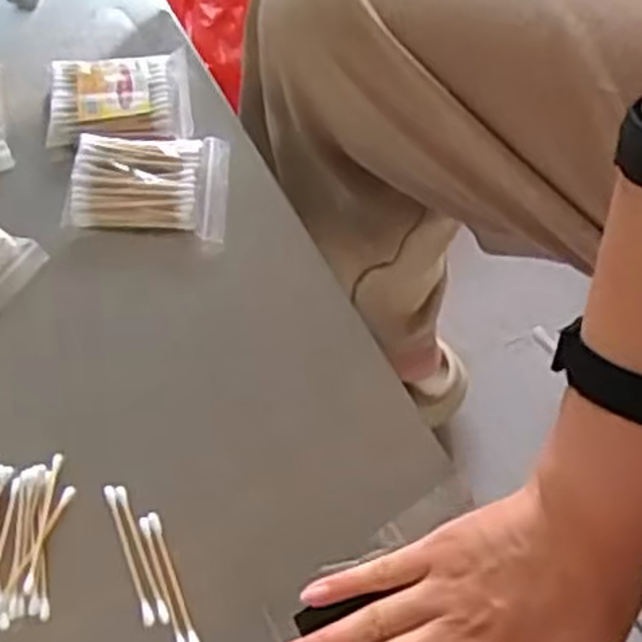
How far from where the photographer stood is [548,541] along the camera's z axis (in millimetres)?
416

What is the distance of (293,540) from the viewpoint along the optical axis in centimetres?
48.4

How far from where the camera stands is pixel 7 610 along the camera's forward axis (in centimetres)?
45.5

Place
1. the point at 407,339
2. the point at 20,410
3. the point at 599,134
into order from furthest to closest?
the point at 407,339
the point at 20,410
the point at 599,134

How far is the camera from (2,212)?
54.7 centimetres

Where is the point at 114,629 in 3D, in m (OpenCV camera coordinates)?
(-0.102, 0.152, 0.458)

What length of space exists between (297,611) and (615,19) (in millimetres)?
327

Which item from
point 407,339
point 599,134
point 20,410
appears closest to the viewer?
point 599,134

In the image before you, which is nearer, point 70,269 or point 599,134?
point 599,134

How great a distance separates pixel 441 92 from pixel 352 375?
0.158 metres

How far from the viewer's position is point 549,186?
477 mm

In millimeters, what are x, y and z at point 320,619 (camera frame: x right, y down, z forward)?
(-1, 146, 456)

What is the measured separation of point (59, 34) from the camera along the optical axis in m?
0.585

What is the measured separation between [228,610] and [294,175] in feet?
0.944

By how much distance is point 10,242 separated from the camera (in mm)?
516

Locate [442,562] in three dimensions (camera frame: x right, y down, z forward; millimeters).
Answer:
(58, 115, 446)

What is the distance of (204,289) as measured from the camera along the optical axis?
518 millimetres

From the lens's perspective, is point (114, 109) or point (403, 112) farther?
point (114, 109)

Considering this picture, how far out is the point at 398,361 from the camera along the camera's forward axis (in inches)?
33.22

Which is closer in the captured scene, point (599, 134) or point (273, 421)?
point (599, 134)

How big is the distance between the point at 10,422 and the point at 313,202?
25.5cm

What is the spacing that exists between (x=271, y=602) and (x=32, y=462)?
145mm

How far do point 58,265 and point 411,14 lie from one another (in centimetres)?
23.9
